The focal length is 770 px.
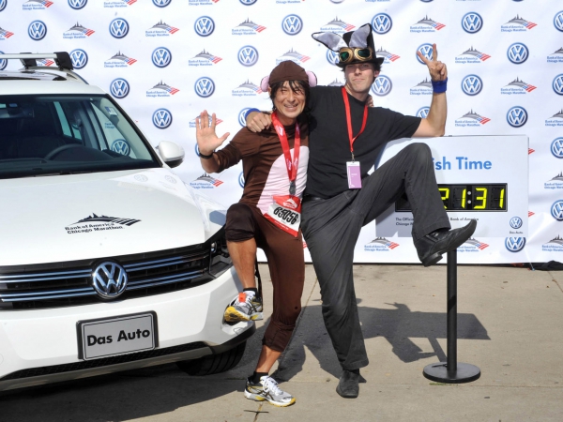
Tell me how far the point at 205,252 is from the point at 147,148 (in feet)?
5.03

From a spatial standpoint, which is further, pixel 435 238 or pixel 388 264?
pixel 388 264

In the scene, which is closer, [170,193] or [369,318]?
[170,193]

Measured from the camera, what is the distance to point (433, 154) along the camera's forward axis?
4.68m

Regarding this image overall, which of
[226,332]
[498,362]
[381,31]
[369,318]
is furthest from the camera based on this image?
[381,31]

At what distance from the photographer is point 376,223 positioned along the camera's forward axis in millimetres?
4784

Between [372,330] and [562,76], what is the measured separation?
3.38m

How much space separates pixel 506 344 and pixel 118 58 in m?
4.94

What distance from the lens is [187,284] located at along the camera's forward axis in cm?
404

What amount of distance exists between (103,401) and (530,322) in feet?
10.8

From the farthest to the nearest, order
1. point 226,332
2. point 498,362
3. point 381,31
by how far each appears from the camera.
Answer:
point 381,31 → point 498,362 → point 226,332

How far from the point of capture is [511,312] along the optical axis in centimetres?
618

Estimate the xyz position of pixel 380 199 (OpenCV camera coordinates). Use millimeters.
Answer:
(576, -68, 4471)

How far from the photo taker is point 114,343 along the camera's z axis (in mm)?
3744

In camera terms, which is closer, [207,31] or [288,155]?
[288,155]

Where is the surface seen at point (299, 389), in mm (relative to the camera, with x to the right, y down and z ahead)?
(110, 1079, 4628)

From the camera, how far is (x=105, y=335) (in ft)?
12.2

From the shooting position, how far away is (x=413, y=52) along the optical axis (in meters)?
7.61

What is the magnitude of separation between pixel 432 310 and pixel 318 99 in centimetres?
254

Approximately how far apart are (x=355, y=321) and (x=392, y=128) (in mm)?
1175

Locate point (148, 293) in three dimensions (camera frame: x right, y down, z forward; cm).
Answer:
(-68, 43, 391)

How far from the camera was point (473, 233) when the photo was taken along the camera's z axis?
14.4 feet

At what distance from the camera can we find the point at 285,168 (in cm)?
426
